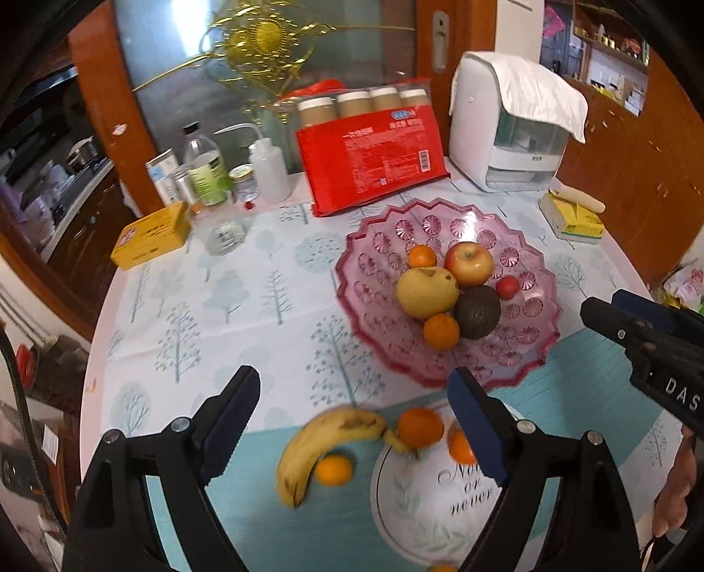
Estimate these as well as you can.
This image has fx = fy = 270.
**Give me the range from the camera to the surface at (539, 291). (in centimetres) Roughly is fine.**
Approximately 28 centimetres.

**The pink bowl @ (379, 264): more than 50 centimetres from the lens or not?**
No.

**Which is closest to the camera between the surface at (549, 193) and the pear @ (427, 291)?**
That's the pear @ (427, 291).

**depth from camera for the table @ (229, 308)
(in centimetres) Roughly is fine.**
Estimated at 36 centimetres.

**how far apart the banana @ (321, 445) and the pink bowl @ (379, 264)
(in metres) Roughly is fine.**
About 0.23 metres.

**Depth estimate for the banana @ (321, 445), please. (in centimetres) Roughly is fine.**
It's 23 centimetres away.

